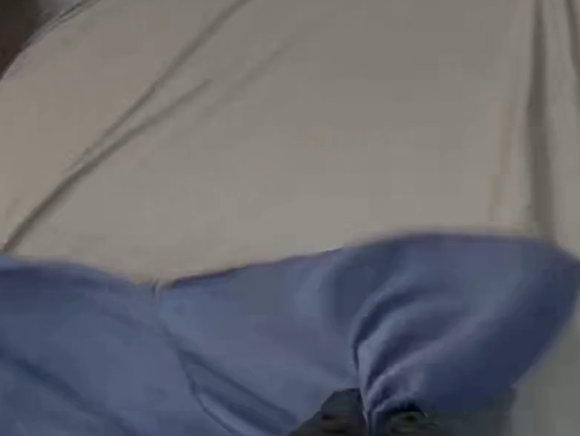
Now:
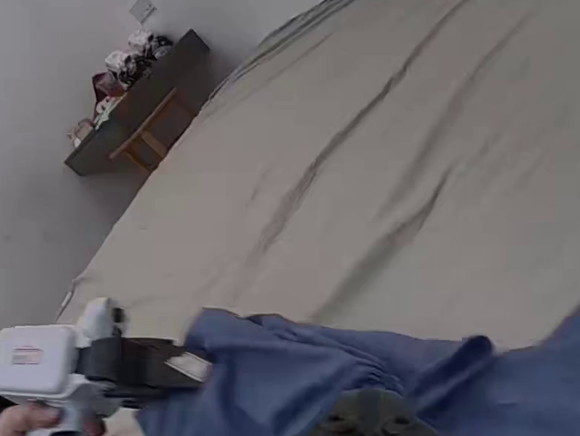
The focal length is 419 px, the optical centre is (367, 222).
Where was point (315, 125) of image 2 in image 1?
[81, 119]
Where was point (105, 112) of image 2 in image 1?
out of view
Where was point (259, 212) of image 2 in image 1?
[13, 224]
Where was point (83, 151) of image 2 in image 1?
out of view
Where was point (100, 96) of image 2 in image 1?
out of view
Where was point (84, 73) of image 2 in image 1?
out of view
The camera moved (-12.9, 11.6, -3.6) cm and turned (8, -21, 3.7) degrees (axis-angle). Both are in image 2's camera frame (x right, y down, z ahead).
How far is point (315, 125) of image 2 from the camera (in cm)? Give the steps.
Same point in image 1: (81, 119)
Lens distortion: too large to triangulate
Depth ≈ 70.0 cm
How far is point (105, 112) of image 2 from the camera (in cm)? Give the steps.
Same point in image 1: out of view, so can't triangulate
Depth ≈ 149.6 cm
